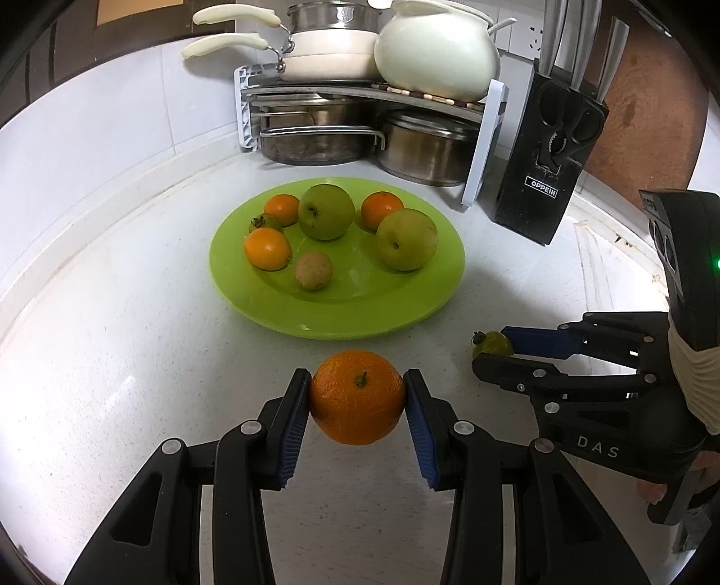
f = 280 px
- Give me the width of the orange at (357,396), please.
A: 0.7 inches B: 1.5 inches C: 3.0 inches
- B
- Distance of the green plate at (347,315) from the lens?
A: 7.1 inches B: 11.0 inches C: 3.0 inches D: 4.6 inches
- A
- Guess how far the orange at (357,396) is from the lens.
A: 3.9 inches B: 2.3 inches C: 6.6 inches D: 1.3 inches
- A
